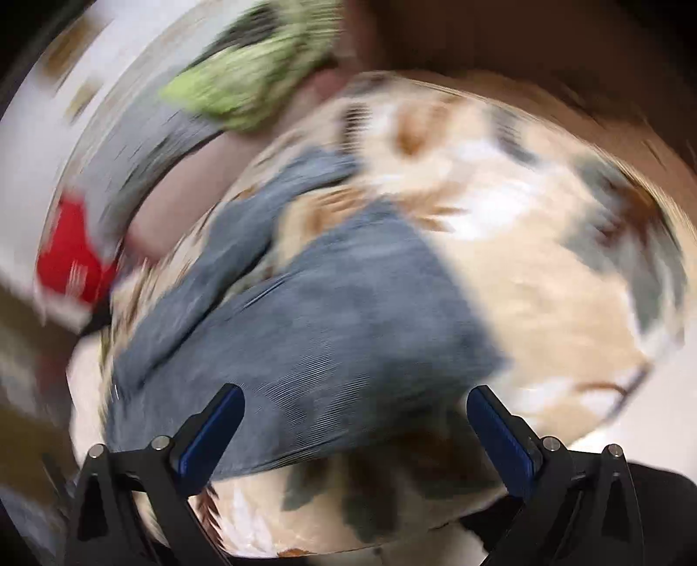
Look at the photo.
pixel (546, 171) depth value	0.15 m
spatial distance pixel (342, 172) to pixel (409, 150)	0.08 m
pixel (385, 224) → pixel (186, 328) length	0.27 m
